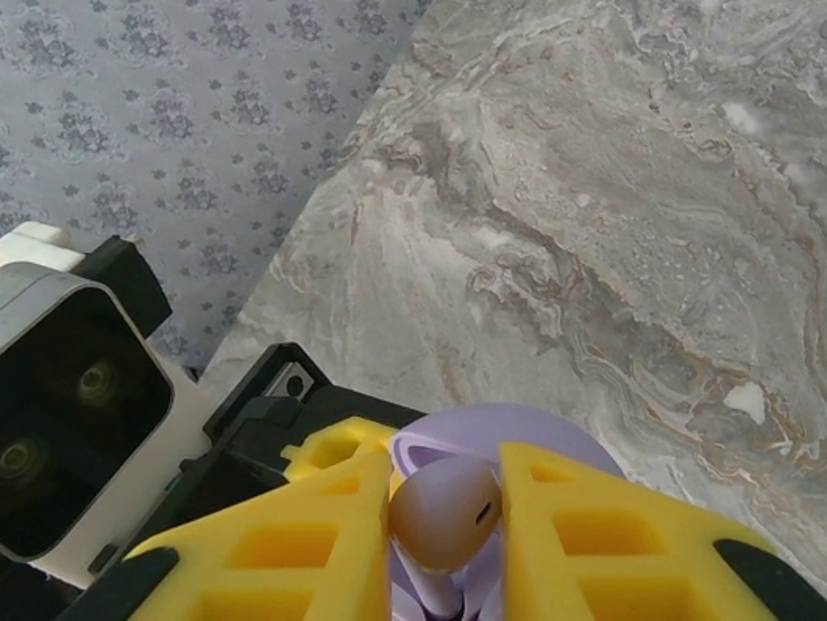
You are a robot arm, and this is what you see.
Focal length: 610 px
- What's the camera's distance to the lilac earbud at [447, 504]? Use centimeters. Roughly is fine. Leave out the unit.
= 8
